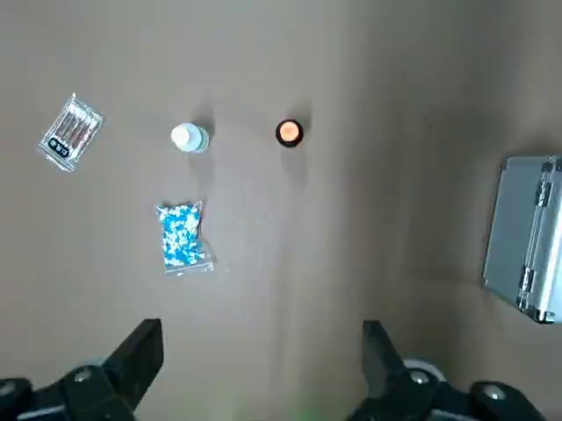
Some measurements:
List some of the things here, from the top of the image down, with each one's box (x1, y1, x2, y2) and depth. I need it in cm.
1. clear plastic packet: [37, 93, 104, 172]; 63.4 cm
2. white bottle: [170, 123, 210, 153]; 54.0 cm
3. silver metal case: [483, 155, 562, 323]; 52.8 cm
4. clear plastic packet: [156, 201, 214, 275]; 65.0 cm

